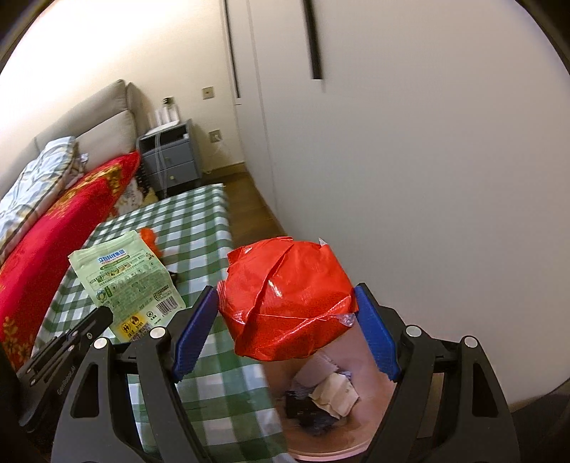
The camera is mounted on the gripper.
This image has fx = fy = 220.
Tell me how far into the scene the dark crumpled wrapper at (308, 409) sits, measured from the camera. Looks like 0.343m.
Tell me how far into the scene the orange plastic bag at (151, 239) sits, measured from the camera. Looks like 0.339m.
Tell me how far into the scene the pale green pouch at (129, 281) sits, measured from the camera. Looks like 0.173m.
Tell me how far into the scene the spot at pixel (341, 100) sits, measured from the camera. Looks like 0.252m.
